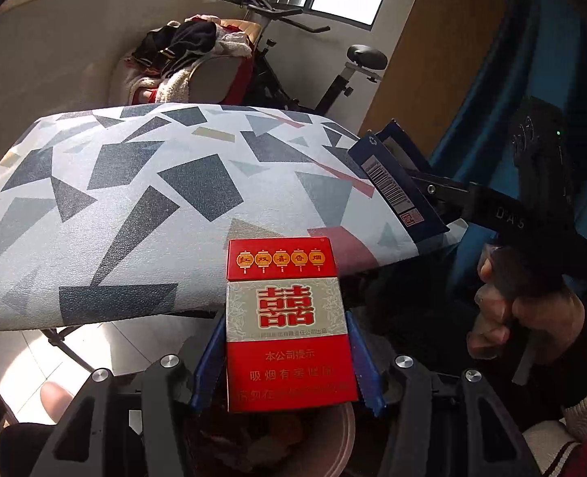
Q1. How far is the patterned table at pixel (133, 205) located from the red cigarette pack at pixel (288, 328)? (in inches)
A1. Approximately 9.6in.

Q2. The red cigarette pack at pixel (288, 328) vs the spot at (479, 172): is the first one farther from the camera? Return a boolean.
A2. False

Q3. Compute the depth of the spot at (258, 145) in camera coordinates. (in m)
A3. Approximately 0.448m.

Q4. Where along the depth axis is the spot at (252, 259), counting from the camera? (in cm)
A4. Approximately 12.1cm.

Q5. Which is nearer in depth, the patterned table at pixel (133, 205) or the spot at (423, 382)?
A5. The spot at (423, 382).

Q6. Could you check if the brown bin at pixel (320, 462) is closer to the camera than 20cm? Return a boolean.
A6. False

